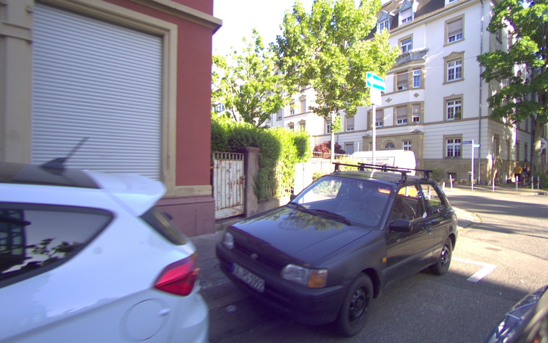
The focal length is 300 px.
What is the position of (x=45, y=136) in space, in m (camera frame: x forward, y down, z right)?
(4.33, -0.49, -3.30)

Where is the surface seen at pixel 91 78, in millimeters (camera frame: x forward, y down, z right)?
(4711, -1407, -2870)

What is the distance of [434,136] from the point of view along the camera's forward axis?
26.7 m

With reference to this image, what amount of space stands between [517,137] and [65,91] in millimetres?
35772

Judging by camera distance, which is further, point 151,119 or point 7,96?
point 151,119

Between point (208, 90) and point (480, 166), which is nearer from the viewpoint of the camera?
point (208, 90)

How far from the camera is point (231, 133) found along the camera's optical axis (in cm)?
721

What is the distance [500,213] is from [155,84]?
10.5 meters

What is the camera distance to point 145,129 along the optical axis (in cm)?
523

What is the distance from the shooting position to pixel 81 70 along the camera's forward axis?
4.61 metres

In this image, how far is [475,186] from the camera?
62.6 feet

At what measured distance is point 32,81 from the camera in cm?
424

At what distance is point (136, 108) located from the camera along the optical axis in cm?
514

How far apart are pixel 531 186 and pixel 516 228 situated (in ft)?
59.0

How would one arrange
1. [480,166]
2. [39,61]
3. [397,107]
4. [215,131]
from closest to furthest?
[39,61] → [215,131] → [480,166] → [397,107]

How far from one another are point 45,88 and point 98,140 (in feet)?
3.14

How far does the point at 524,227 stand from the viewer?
24.9ft

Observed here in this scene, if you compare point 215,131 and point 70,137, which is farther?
point 215,131

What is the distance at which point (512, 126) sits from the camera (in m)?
27.3

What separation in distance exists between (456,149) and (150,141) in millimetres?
26550

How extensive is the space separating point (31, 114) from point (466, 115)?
27865 millimetres

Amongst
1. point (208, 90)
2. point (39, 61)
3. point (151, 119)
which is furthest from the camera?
point (208, 90)

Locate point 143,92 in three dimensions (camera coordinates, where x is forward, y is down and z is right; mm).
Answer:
(5193, -1307, -2259)
